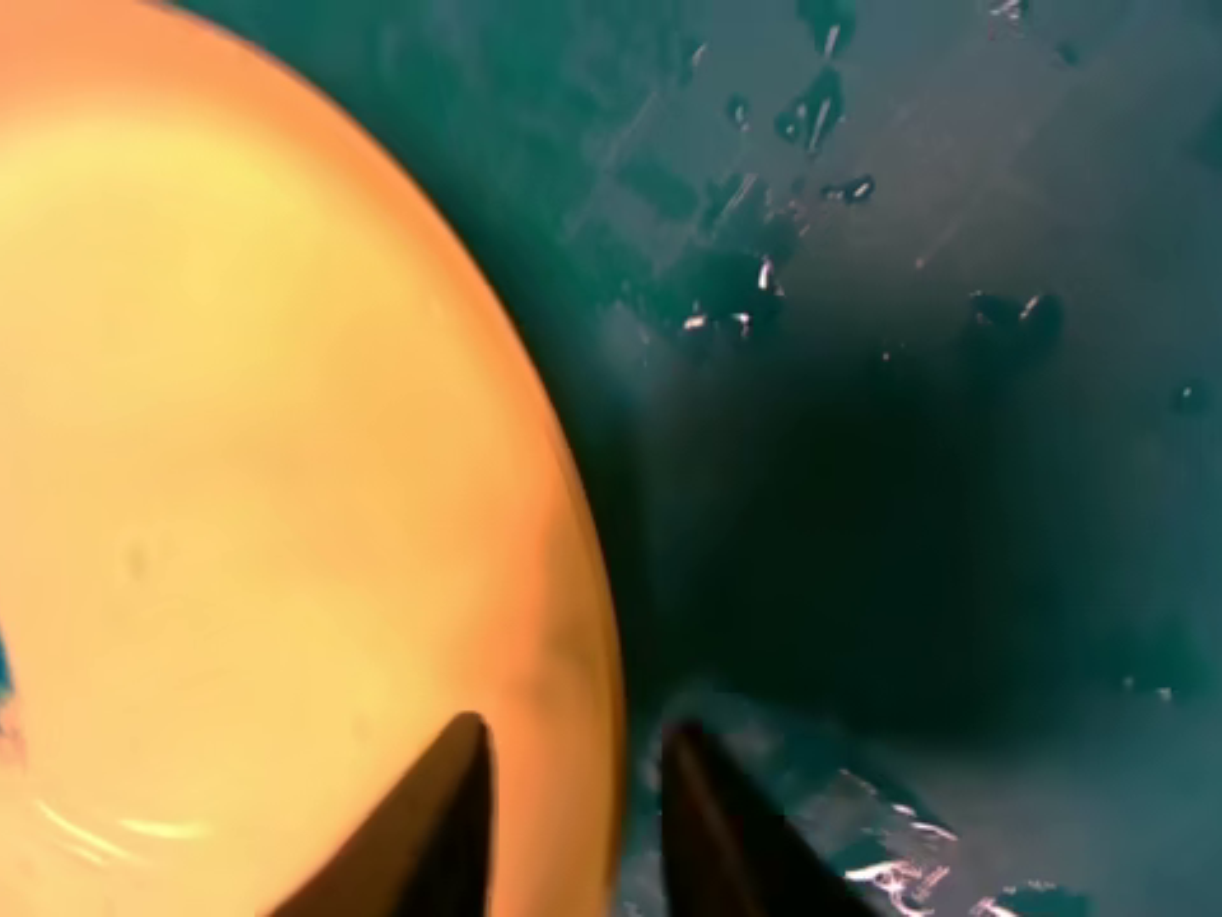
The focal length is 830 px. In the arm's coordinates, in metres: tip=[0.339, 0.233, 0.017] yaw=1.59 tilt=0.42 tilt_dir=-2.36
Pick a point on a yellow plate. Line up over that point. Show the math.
Yellow plate: pixel (159, 403)
Where the gripper would land: (615, 690)
Error right in the image ≈ -0.074 m
Error up in the image ≈ 0.037 m
Image right, in the arm's axes = (cos(yaw), sin(yaw)) = (cos(1.59), sin(1.59)) = (-0.019, 1.000)
Image up, in the arm's axes = (-sin(yaw), cos(yaw)) = (-1.000, -0.019)
Move = error right * image right + error up * image up = -0.074 * (-0.019, 1.000) + 0.037 * (-1.000, -0.019) = (-0.036, -0.075) m
New position = tip + move = (0.339, 0.233) + (-0.036, -0.075) = (0.303, 0.158) m
Length of the move = sqrt((-0.036)^2 + (-0.075)^2) = 0.083 m
Lined up before moving (within 0.02 m)? 0.083 >= 0.02, so no
